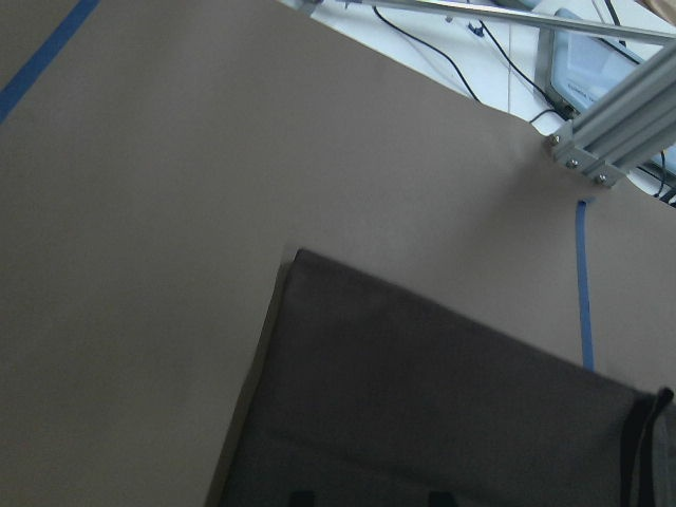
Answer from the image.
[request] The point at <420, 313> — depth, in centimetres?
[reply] 31.8 cm
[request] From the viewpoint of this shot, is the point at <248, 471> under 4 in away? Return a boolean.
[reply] false
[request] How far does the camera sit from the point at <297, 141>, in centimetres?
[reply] 33.3 cm
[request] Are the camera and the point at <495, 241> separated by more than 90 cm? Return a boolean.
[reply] false
